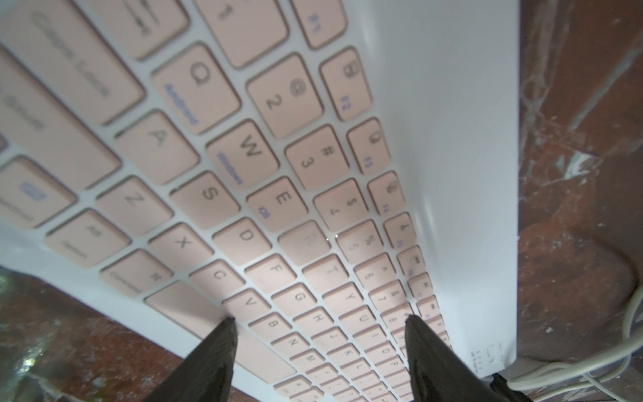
required lateral move for the pink keyboard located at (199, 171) ... left
